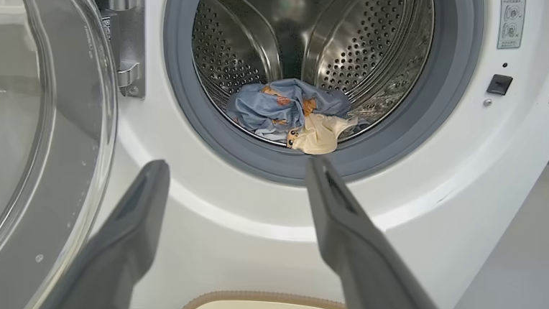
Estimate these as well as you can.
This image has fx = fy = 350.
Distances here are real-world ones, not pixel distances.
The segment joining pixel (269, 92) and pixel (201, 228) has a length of 20 centimeters.
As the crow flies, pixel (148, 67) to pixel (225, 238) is 23 centimeters.
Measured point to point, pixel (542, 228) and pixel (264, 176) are 84 centimeters apart.
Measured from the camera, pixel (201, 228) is 44 centimeters away.
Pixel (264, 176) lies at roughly 42 centimeters from the camera.
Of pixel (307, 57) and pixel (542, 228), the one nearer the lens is pixel (307, 57).
